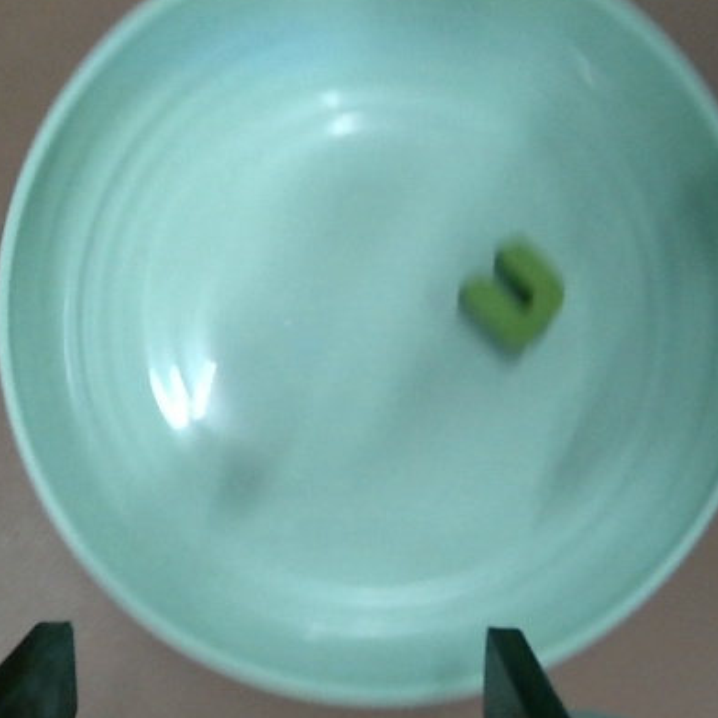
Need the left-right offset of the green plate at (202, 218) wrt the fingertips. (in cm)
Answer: Left by 2.4 centimeters.
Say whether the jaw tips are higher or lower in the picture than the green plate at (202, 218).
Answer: Lower.
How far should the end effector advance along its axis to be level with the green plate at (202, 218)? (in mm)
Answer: 43 millimeters.
